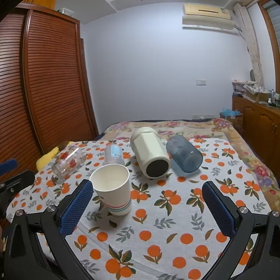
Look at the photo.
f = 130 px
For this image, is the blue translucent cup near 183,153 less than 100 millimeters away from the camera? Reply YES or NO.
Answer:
NO.
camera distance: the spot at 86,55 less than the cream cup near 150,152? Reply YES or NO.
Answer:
NO.
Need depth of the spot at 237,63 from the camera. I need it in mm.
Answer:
I'd say 1533 millimeters.
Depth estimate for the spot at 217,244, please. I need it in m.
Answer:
0.134 meters.
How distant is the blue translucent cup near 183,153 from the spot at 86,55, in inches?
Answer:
About 101.5 inches apart.
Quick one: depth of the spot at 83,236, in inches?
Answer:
Maybe 7.1 inches.
